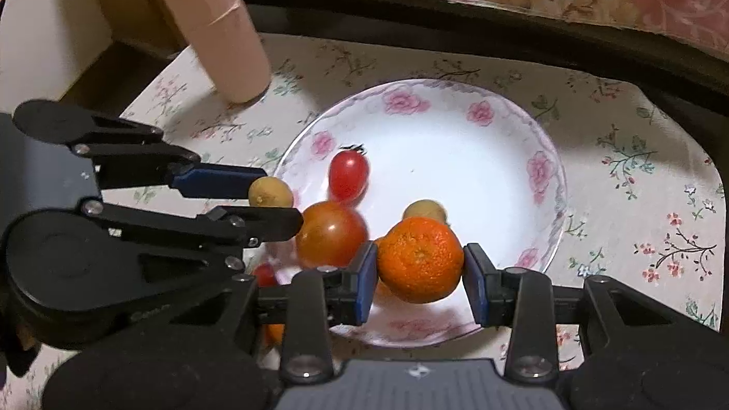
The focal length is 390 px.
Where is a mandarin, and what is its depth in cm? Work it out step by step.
Pixel: (419, 258)
Edges: (420, 216), (420, 303)
Span in pixels = 303 - 216 = 87 px
Actual span ≈ 3.1 cm
Distance = focal length * actual span / span in pixels = 390 * 3.1 / 87 = 13.9 cm
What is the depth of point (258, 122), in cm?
32.4
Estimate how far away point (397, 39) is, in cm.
31.0
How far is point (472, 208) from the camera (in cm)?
23.9
